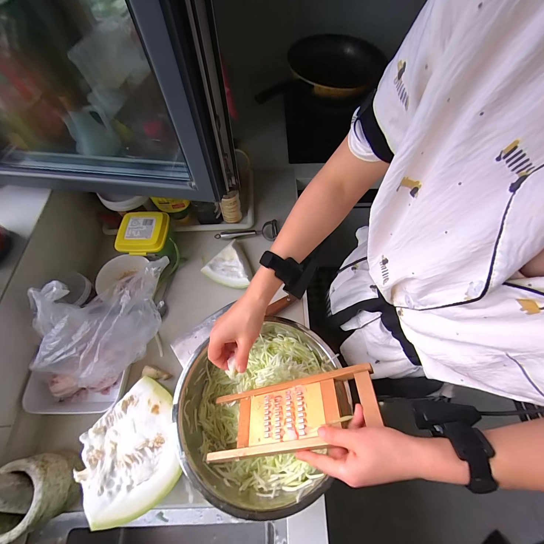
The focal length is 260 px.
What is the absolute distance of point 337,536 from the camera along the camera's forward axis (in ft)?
3.46

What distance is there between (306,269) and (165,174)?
1.090 feet

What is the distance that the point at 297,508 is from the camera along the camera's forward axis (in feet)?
1.22

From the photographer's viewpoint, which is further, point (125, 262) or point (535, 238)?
point (125, 262)

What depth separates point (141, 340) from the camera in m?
0.52

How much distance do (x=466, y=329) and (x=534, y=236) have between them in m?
0.11

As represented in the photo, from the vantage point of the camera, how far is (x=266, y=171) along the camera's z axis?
2.811 ft

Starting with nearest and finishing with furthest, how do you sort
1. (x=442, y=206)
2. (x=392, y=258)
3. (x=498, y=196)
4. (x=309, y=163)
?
(x=498, y=196) → (x=442, y=206) → (x=392, y=258) → (x=309, y=163)

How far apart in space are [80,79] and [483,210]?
92.0 centimetres

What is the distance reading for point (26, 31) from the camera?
20.49 inches

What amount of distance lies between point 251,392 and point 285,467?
13.3 cm

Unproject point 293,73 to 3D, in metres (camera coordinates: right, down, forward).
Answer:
(0.068, -0.610, 0.797)

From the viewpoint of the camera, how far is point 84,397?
1.781ft

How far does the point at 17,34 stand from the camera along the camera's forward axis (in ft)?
1.65

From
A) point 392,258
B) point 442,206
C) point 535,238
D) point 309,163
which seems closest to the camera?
point 535,238

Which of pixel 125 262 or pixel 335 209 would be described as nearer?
pixel 335 209

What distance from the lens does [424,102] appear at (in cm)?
19.4

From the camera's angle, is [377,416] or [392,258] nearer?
[392,258]

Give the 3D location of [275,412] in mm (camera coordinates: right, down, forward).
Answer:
(5, 217, 398)

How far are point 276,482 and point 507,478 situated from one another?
0.31 metres

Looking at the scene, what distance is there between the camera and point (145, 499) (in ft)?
1.28

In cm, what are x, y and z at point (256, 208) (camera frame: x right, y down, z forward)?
(-5.1, -20.7, 84.4)
